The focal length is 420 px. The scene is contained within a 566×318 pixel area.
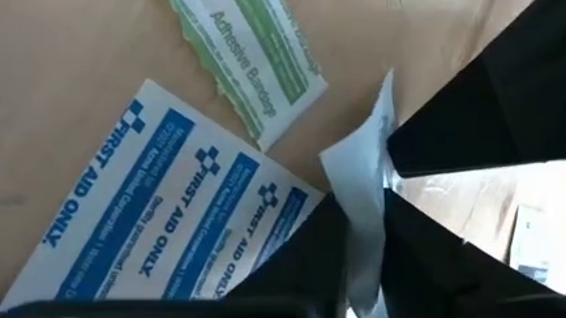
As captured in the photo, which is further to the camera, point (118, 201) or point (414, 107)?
point (414, 107)

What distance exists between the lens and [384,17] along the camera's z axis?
0.107 metres

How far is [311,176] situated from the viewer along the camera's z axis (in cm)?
10.2

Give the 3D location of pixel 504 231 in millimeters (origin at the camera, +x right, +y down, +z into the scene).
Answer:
(92, 30, 169)

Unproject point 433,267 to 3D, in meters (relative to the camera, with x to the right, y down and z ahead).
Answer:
(0.024, 0.017, 0.065)

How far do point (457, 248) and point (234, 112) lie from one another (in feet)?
0.161

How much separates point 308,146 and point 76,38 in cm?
5.2

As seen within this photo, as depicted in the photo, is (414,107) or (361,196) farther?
(414,107)

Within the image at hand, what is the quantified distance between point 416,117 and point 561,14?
1.64 inches

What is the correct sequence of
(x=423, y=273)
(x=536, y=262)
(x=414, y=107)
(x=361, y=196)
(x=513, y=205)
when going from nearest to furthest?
1. (x=423, y=273)
2. (x=361, y=196)
3. (x=414, y=107)
4. (x=513, y=205)
5. (x=536, y=262)

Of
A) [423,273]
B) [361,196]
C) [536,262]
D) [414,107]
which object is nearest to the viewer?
[423,273]

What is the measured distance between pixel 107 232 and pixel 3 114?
0.025 meters

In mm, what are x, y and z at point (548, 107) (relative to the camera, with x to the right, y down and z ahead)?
(60, -12, 89)

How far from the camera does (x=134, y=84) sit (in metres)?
0.075

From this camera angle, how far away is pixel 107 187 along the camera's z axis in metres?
0.075

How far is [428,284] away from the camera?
66 mm

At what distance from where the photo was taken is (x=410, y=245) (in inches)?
2.91

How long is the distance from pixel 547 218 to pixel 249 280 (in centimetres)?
18.8

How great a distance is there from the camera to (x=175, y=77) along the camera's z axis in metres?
0.079

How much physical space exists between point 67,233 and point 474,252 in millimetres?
67

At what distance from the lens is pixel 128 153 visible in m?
0.076

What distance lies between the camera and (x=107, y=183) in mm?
75

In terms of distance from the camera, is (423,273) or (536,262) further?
(536,262)
